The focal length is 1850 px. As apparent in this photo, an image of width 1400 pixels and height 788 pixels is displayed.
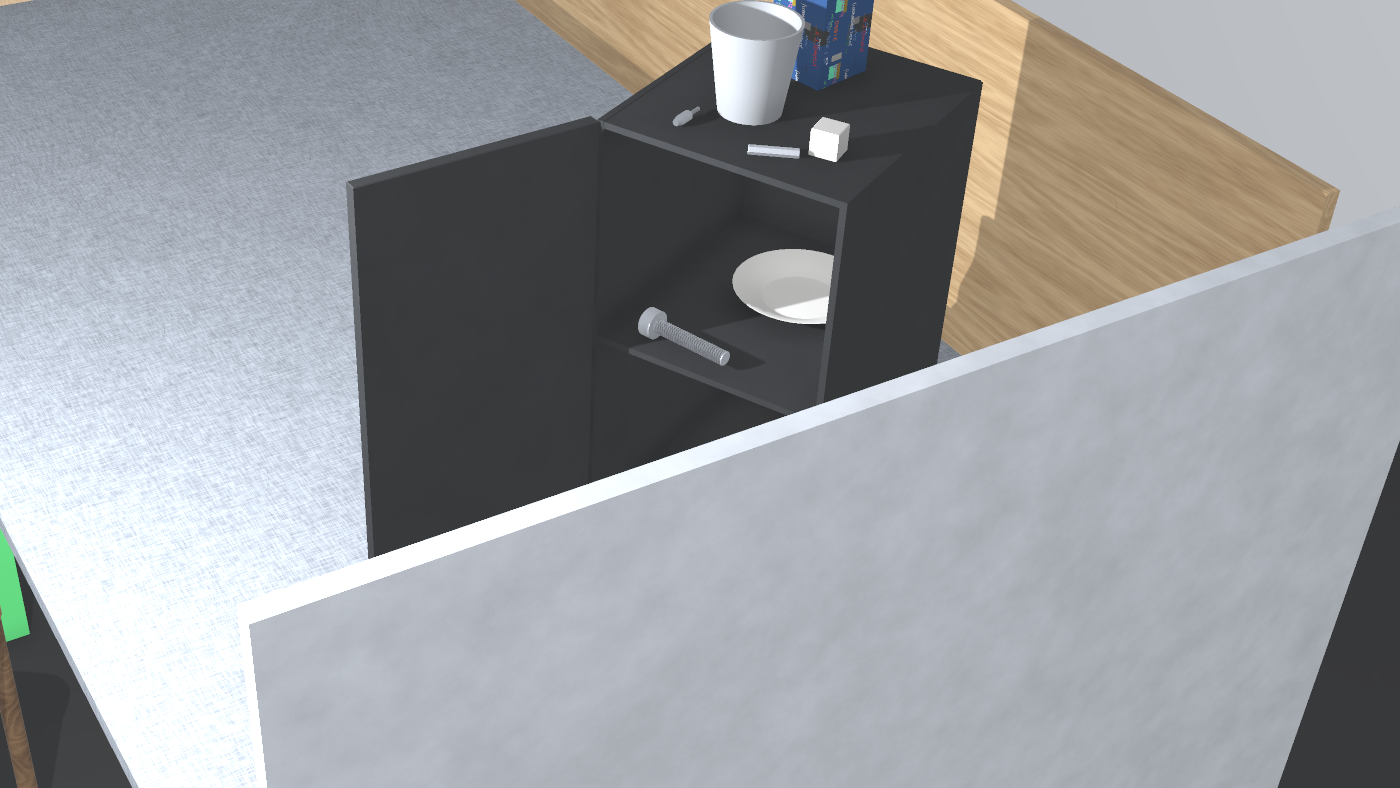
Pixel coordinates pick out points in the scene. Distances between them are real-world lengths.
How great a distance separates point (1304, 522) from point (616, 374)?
712 millimetres

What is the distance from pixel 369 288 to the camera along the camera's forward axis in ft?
5.547

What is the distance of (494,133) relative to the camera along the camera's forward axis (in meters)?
2.763

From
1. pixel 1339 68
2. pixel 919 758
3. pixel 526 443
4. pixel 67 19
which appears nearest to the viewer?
pixel 919 758

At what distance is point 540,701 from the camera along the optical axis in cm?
129.2

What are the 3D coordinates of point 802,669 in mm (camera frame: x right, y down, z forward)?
(80, 216, 1449)

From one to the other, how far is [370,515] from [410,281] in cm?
26.6

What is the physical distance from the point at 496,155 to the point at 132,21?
1542 mm

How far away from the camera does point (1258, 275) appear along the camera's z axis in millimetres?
1511

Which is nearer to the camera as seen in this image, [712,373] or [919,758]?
[919,758]

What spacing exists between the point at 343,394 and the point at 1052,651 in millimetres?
956

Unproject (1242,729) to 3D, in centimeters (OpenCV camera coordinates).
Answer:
(57.6, 35.6, 196.0)

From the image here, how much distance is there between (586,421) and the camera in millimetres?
1956

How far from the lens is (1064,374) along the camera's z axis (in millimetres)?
1433

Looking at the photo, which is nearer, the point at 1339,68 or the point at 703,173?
the point at 703,173

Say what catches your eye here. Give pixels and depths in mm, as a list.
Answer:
- plug (684, 117): 1750 mm
- block (829, 139): 1703 mm

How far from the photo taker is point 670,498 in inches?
49.38

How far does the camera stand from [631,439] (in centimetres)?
205.8
